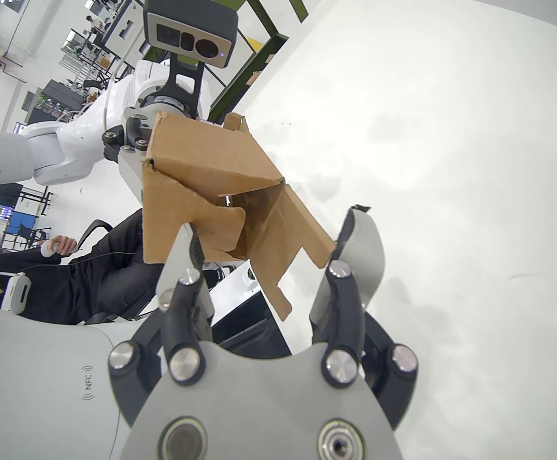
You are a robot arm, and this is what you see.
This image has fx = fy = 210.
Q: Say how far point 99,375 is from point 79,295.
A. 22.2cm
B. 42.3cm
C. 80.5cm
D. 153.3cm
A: C. 80.5cm
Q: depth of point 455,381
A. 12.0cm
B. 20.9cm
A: B. 20.9cm
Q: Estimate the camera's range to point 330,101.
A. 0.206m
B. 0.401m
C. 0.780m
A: B. 0.401m
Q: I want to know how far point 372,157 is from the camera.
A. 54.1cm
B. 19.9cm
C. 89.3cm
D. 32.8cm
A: D. 32.8cm
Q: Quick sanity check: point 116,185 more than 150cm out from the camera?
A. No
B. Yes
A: B. Yes
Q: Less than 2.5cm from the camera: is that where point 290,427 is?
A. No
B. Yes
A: A. No
